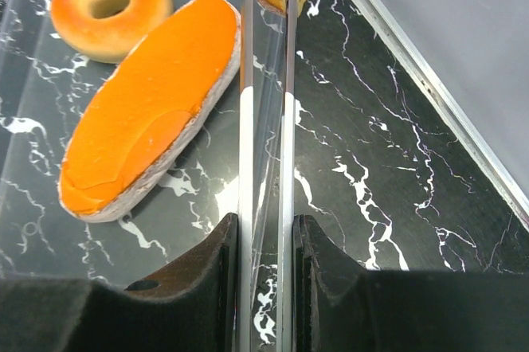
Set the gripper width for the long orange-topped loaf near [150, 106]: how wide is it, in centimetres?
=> Approx. 7 cm.
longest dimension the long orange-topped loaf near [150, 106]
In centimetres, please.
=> Approx. 20 cm.
